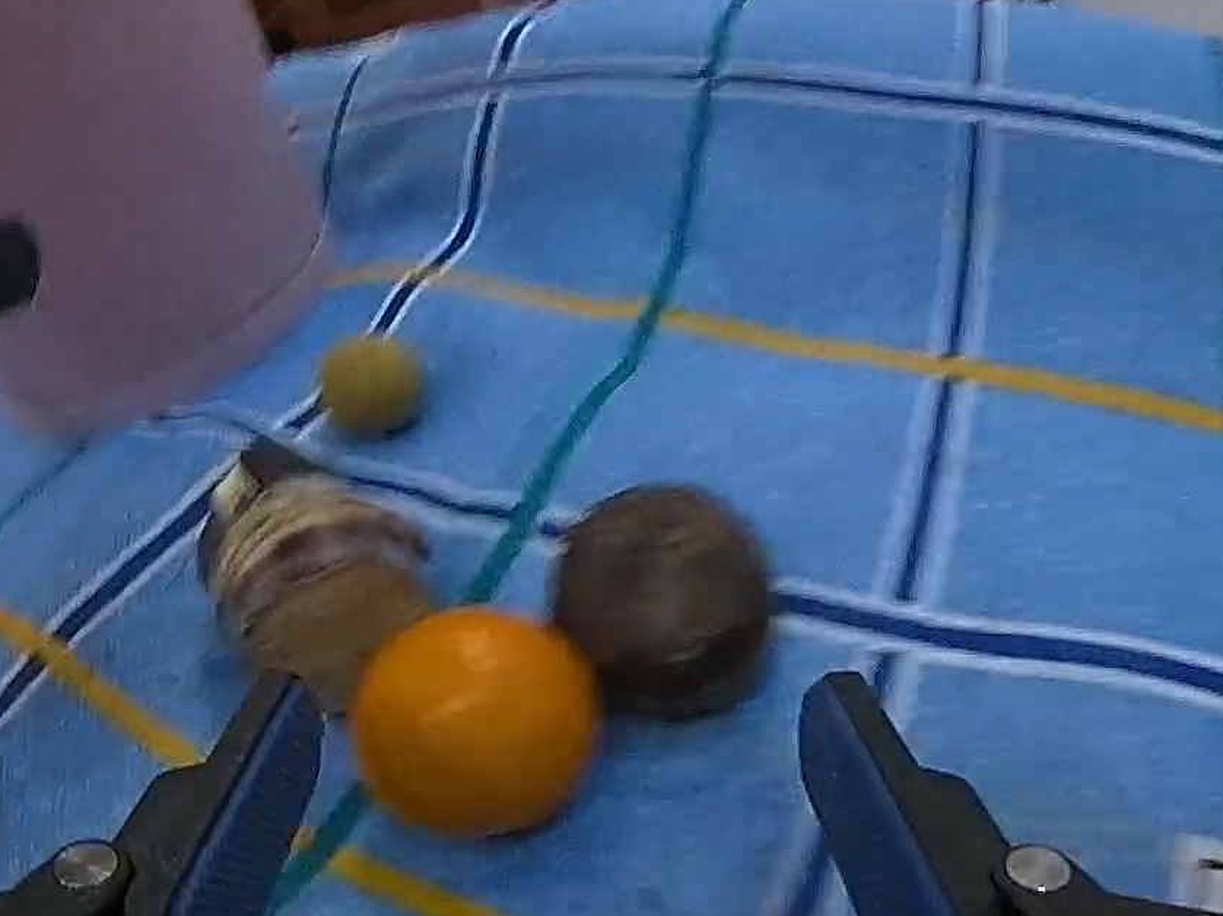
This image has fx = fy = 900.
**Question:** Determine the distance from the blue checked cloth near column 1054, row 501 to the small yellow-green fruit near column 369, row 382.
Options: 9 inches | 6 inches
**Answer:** 6 inches

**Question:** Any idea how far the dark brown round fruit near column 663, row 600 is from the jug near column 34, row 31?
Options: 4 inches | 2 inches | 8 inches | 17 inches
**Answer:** 8 inches

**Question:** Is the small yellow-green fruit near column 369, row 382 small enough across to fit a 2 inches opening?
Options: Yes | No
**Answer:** Yes

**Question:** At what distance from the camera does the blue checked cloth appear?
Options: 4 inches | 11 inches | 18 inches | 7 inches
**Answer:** 7 inches

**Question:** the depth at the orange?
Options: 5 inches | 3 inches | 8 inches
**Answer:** 5 inches

